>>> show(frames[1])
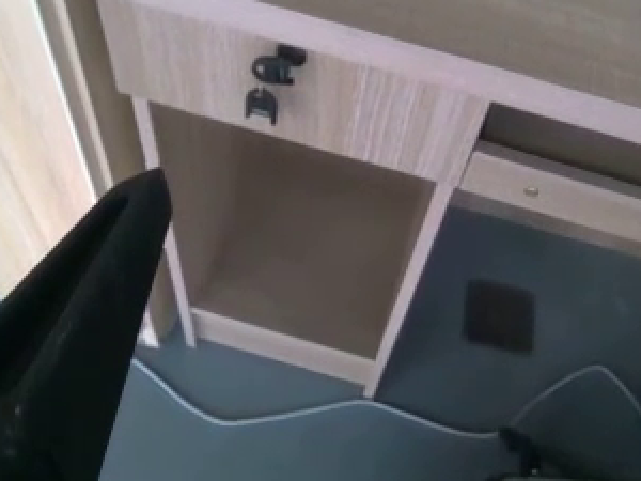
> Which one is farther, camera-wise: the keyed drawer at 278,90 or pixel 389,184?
Pixel 389,184.
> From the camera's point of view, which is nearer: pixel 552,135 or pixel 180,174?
Pixel 552,135.
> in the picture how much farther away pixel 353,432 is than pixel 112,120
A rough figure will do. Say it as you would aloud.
Three hundred seventy-seven millimetres.
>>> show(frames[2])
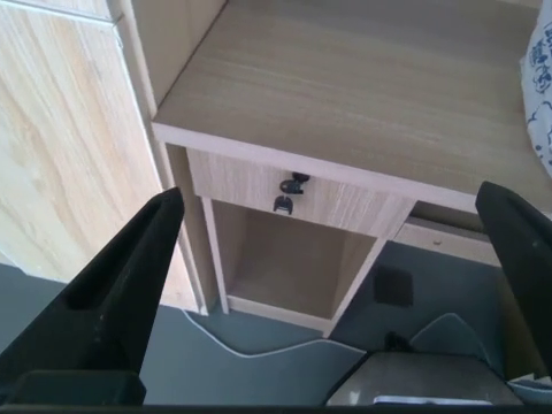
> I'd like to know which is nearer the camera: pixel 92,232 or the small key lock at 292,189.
The small key lock at 292,189.
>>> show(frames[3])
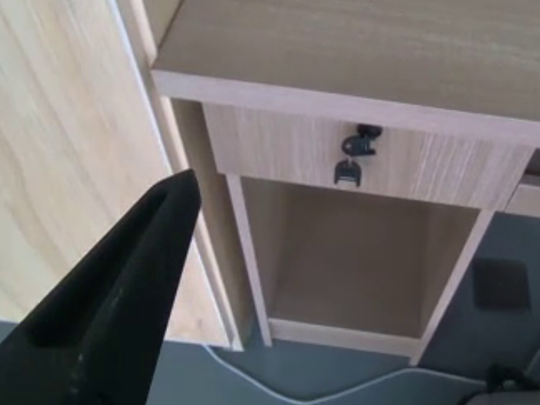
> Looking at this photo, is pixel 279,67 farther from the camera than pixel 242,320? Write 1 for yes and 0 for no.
0
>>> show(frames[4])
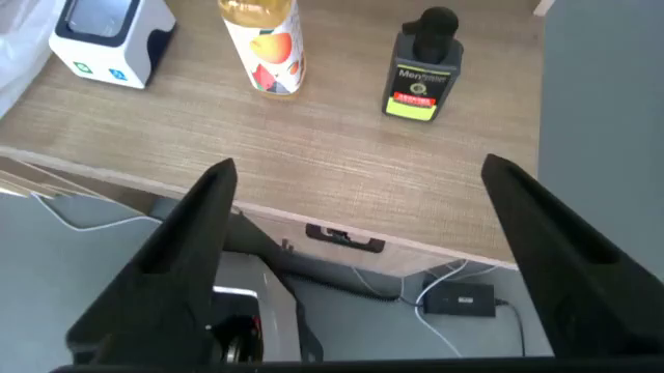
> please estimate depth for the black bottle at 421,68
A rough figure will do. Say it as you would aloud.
Three hundred eight millimetres.
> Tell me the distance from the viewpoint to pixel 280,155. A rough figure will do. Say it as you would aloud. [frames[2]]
Four hundred seventeen millimetres.
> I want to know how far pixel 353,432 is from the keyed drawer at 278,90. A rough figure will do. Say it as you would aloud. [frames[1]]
Six hundred thirty-seven millimetres.
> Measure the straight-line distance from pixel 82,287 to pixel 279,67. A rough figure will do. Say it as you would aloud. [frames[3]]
Three hundred sixty-nine millimetres.
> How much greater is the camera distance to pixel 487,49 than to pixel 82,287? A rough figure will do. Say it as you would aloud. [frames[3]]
Three hundred fifty-one millimetres.
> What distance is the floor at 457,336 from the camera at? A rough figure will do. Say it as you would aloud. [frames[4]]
Nine hundred seventy-seven millimetres.
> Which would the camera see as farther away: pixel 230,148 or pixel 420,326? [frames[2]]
Pixel 420,326.
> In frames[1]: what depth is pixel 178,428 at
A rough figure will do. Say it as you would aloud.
One thousand twenty-two millimetres.
